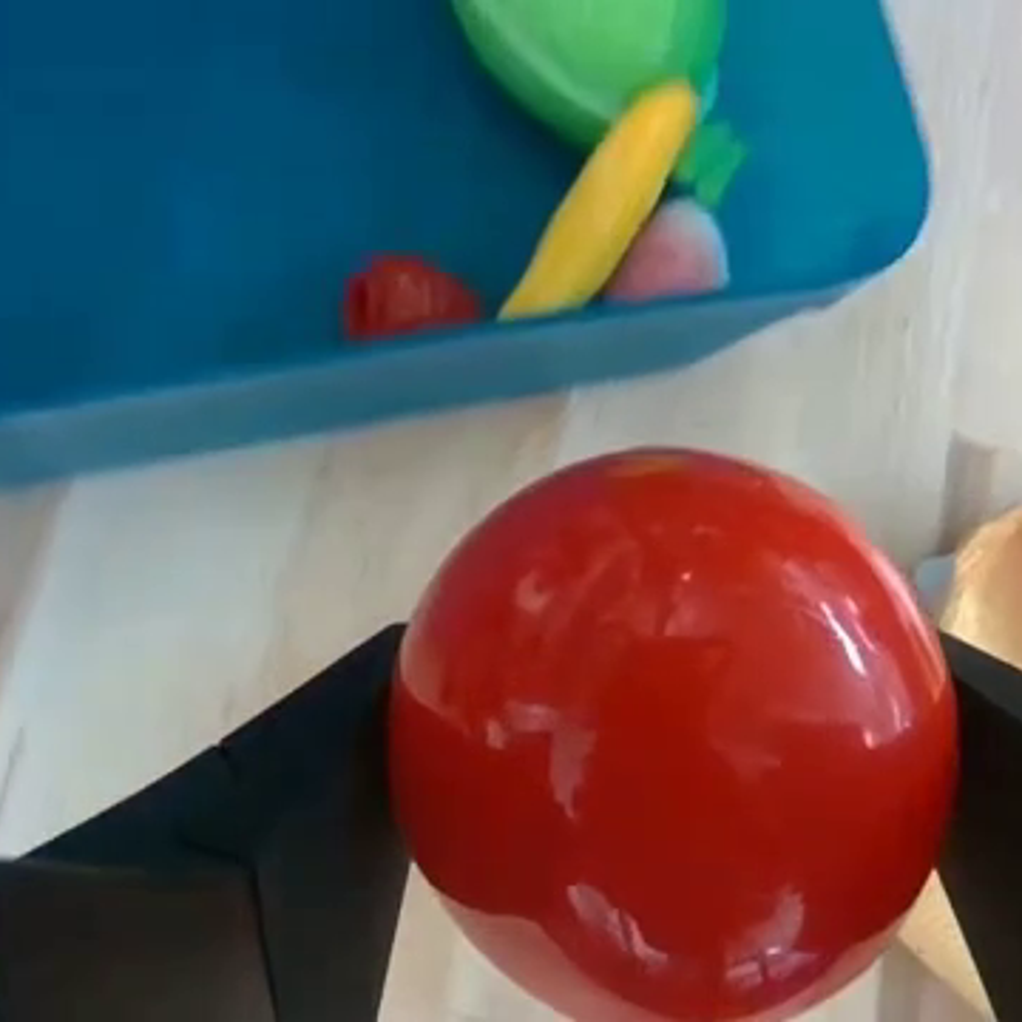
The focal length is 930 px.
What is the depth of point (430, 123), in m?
0.19
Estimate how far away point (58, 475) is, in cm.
16.8
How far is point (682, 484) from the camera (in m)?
0.08
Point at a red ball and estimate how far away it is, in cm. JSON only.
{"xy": [671, 731], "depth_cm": 7.3}
